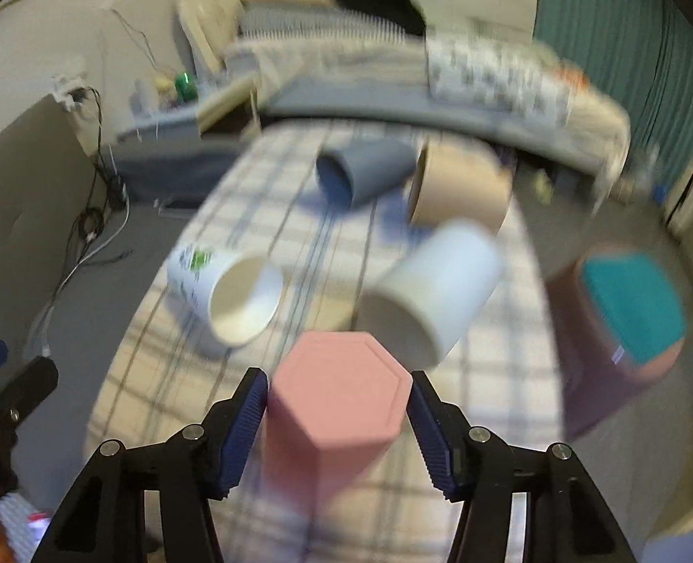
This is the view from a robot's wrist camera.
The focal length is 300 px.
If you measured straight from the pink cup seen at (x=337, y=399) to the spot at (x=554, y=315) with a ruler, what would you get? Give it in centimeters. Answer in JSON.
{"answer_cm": 43.5}
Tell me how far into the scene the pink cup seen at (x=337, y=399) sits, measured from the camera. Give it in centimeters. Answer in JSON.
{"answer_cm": 9.8}
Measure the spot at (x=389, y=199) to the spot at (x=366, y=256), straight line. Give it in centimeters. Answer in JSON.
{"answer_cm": 9.6}
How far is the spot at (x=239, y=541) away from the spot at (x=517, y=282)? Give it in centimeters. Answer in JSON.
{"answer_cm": 32.4}
